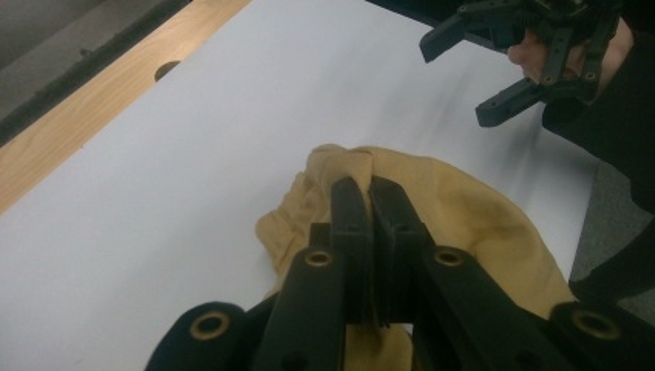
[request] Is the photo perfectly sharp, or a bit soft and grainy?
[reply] A bit soft and grainy
[request] Estimate how far from the lens the tan garment at (471, 215) is.
[reply] 13.9 centimetres
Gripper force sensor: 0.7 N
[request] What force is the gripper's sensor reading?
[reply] 0.7 N
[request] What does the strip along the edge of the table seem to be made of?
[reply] It seems to be made of light-coloured wood.
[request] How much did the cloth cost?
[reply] Can't tell from the photo
